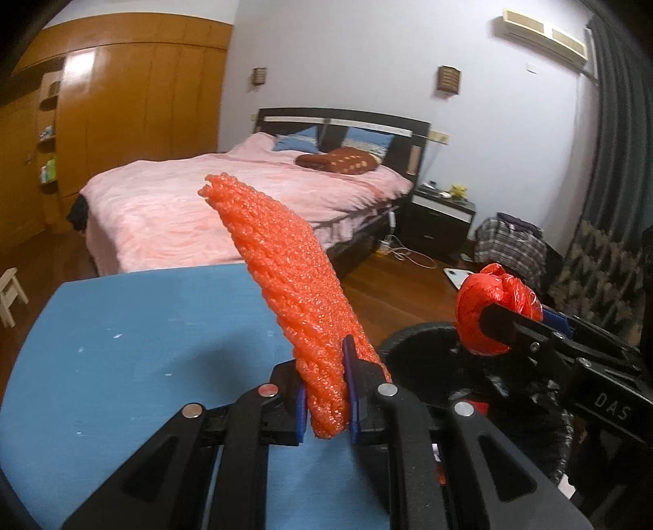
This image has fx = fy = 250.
What distance is the surface at <305, 122> from the camera at?
a. 2.18 m b. 16.19 m c. 8.30 m d. 4.26 m
a
What distance is the surface at <524, 210> from the camera at?
a. 1.53 m b. 0.44 m c. 0.83 m
a
What distance is the surface at <147, 402> from the camera at?
a. 0.10 m b. 0.21 m c. 0.14 m
b
What distance is the surface at <225, 167> from the camera at?
a. 2.03 m b. 1.35 m
b
What distance is the surface at <321, 193> from the camera at?
a. 2.05 m b. 1.01 m c. 0.50 m
b
What distance is the surface at <278, 228> from the camera at?
a. 0.07 m b. 0.13 m c. 0.04 m d. 0.02 m
b
Tell me how far into the scene the surface at <463, 129> sits, measured from the camera.
a. 0.81 m b. 0.43 m c. 1.56 m
c
How far is the surface at <524, 210> located from the surface at <463, 129>?
a. 0.84 m b. 0.38 m
a
